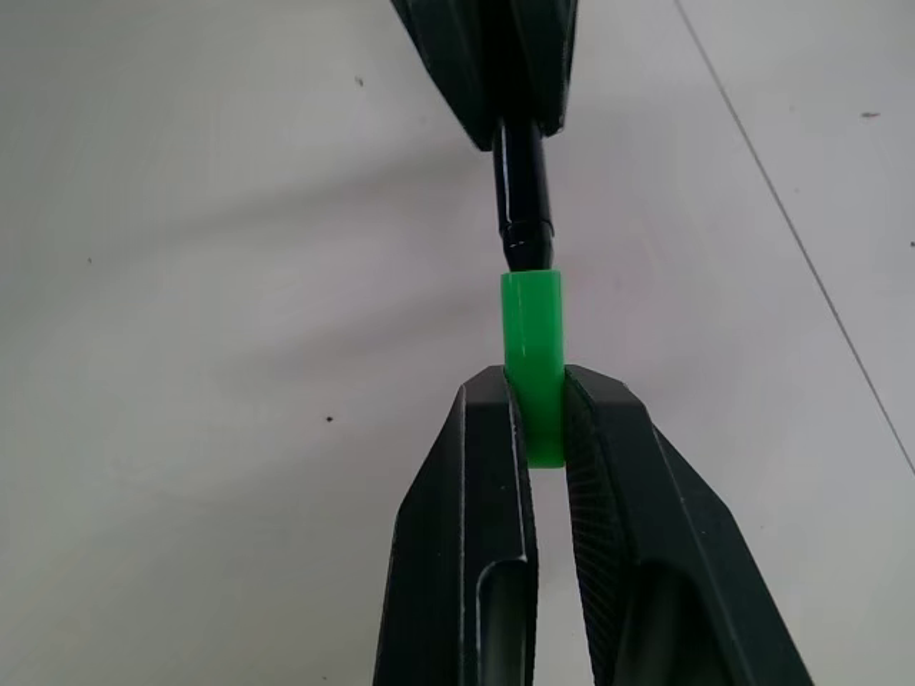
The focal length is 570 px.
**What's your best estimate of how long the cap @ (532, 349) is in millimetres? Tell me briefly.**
Looks like 34 mm.

